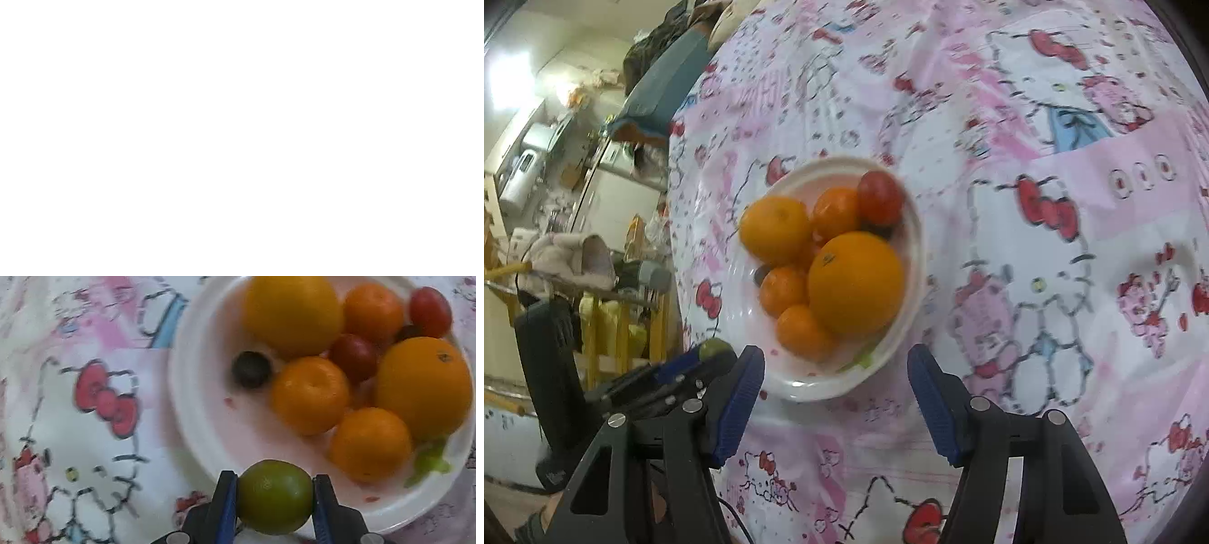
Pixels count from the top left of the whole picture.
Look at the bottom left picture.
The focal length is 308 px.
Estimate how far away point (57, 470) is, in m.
0.135
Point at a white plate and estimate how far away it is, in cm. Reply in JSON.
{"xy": [196, 364], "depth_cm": 17.0}
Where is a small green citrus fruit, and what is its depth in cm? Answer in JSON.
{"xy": [275, 502], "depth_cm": 10.9}
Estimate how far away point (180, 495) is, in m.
0.151
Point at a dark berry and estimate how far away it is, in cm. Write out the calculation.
Pixel: (251, 369)
Edge pixels: (246, 389), (256, 352)
Span in pixels = sqrt((256 - 246)^2 + (389 - 352)^2) = 38 px
Real span ≈ 2.3 cm
Distance from the camera = focal length * real span / span in pixels = 308 * 2.3 / 38 = 18.6 cm
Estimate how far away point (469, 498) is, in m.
0.175
